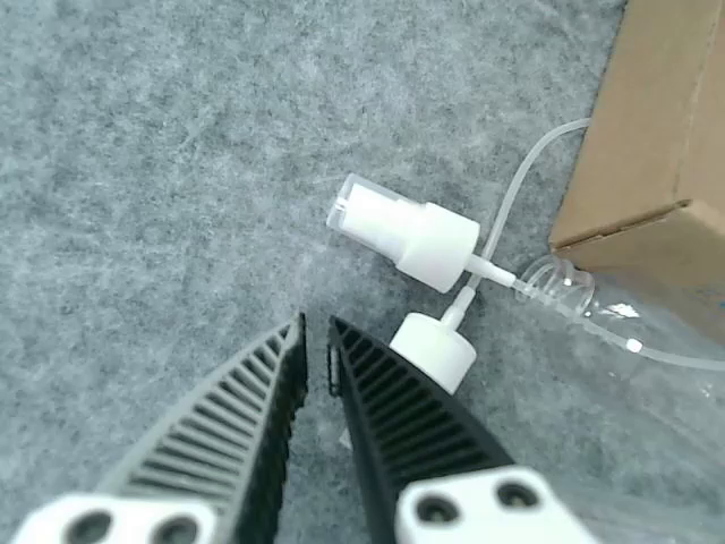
Q1. Quick one: depth of the grey bench at (137, 170)? Answer in cm.
A1. 14.8

Q2. please estimate depth for the point at (477, 156)
Answer in cm.
A2. 17.0

Q3. For this image, determine the depth of the point at (176, 112). Answer in cm.
A3. 15.3

